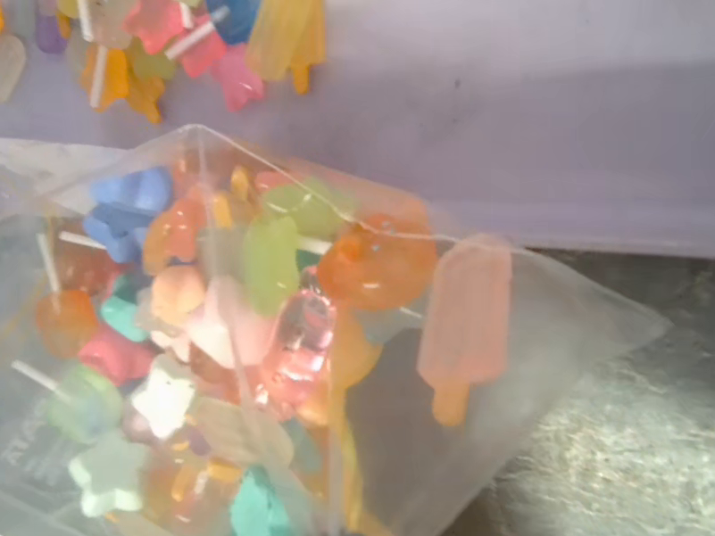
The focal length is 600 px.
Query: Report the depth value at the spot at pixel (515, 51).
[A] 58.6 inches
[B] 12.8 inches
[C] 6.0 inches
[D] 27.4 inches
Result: C
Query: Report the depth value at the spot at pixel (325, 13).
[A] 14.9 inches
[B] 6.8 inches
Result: B
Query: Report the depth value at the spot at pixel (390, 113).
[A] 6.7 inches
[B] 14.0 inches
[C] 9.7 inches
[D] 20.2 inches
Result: A
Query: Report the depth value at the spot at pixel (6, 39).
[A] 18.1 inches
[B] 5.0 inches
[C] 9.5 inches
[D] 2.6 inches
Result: C
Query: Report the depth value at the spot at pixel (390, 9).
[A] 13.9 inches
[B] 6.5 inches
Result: B
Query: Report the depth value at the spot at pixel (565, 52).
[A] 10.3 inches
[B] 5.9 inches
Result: B
